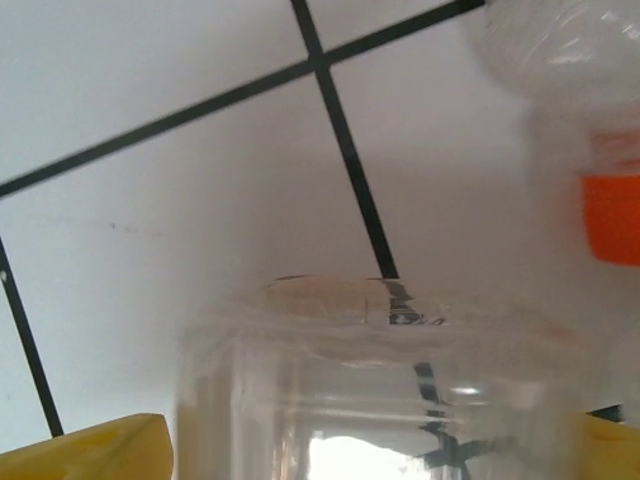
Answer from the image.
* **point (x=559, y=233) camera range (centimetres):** 11.2
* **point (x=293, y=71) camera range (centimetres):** 12.3
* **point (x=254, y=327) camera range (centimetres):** 12.5
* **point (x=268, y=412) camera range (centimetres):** 12.5
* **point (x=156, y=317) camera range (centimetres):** 13.1
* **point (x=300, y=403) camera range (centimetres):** 12.3
